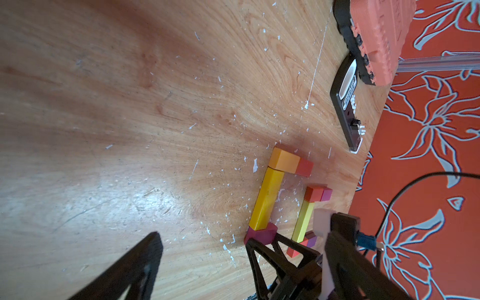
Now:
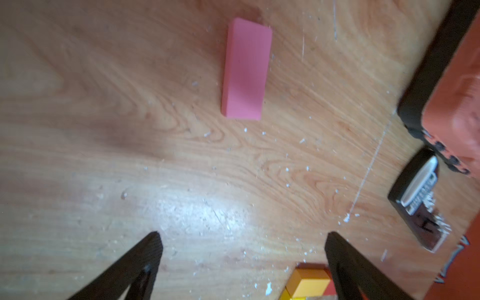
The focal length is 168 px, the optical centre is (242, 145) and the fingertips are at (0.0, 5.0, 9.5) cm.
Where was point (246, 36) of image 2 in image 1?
out of view
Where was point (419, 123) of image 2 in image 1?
[348, 10]
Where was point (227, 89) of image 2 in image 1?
out of view
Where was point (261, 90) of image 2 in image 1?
out of view
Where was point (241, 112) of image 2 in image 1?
out of view
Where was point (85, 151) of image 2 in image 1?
out of view
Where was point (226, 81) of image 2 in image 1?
out of view
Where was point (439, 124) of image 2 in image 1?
[360, 6]
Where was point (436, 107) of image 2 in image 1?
out of view
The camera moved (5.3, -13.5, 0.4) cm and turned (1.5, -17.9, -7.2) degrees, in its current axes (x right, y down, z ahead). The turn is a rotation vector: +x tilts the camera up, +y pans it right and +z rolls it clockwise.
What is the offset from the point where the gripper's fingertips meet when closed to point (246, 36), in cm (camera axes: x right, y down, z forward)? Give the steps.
In image 1: out of view, so can't triangulate
Depth by eye: about 11.2 cm
Right of the camera: about 0.3 cm
Down from the camera: about -6.8 cm
Offset = (right, down, depth) - fingertips = (0.3, -6.8, 11.2) - (0.0, 5.0, 9.5) = (0.3, -11.8, 1.7) cm
Would the fingertips close on that exact spot? no
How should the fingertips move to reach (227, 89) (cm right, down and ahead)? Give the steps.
In image 1: out of view, so can't triangulate
Depth by eye: about 11.9 cm
Right of the camera: about -1.1 cm
Down from the camera: about -3.7 cm
Offset = (right, down, depth) - fingertips = (-1.1, -3.7, 11.9) - (0.0, 5.0, 9.5) = (-1.1, -8.7, 2.4) cm
Would the fingertips close on that exact spot? no
